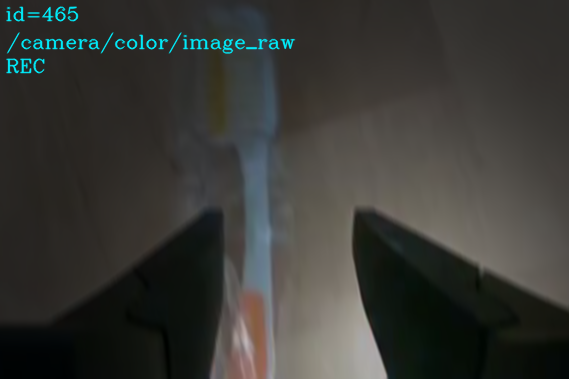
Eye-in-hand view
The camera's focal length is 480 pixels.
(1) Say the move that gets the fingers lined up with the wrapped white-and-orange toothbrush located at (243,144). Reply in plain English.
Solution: Translate 1.0 cm to the left and 1.4 cm up.
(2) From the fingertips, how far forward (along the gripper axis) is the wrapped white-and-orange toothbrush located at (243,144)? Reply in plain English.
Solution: That'd be 1.6 cm.
